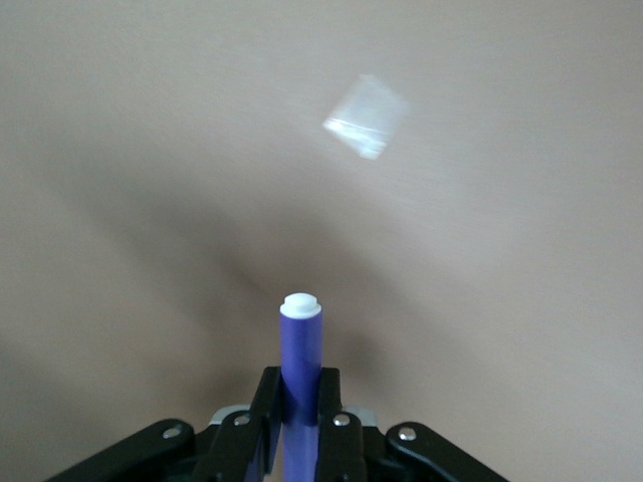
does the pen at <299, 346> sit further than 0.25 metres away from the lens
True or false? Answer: False
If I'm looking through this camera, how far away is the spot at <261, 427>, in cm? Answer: Its depth is about 11.9 centimetres.
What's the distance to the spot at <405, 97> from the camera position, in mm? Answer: I'd say 170 millimetres.
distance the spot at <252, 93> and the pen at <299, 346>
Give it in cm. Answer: ~11.0 centimetres
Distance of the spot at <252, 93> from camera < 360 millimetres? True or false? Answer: True
